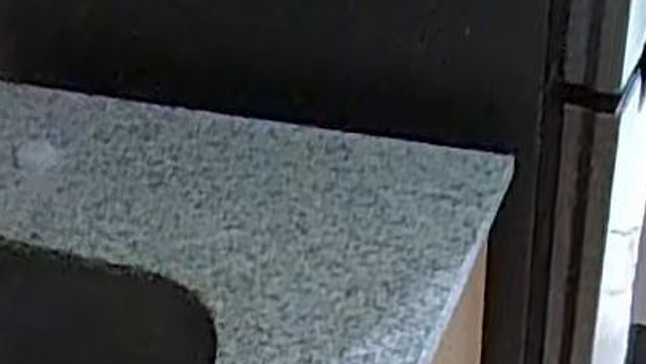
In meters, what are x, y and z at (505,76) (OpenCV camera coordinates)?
(0.144, -0.084, 0.833)

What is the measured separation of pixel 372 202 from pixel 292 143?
0.12 m

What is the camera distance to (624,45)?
0.83 m

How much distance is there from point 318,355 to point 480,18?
10.68 inches

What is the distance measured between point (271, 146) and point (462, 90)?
6.39 inches

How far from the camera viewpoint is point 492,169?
81.2 centimetres

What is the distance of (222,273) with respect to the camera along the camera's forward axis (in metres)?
0.71

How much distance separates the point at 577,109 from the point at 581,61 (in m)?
0.05

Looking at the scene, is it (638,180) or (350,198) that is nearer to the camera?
(350,198)

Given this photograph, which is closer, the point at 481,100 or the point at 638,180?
the point at 481,100

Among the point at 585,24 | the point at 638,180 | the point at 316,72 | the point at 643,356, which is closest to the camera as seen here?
the point at 316,72

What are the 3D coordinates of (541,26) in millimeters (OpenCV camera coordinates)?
(161, -116, 786)

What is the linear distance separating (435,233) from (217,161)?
0.674ft

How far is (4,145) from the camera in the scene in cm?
86.9

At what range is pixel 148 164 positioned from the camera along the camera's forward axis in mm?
849

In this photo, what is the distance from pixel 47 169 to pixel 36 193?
0.04 metres

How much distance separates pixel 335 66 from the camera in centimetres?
73.2

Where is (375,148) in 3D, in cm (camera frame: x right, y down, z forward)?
(4.3, -2.8, 84.9)

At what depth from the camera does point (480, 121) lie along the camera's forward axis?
0.86m

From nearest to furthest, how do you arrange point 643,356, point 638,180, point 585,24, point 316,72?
point 316,72
point 585,24
point 638,180
point 643,356

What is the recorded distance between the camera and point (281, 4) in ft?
1.99

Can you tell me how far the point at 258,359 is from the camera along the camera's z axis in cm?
63.3
